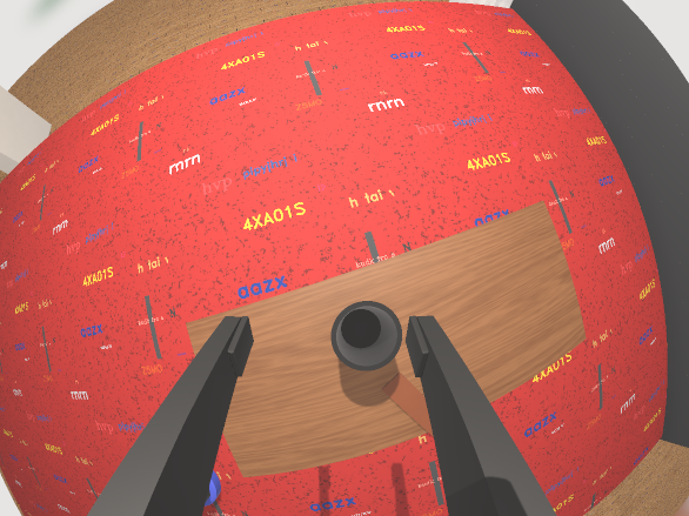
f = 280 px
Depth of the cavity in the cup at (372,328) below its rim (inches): 3.2 inches
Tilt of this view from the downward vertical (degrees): 9 degrees
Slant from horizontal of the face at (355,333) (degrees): 0 degrees
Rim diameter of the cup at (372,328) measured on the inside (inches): 2.1 inches
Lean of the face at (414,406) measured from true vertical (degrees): 90 degrees
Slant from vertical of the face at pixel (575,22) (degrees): 0 degrees
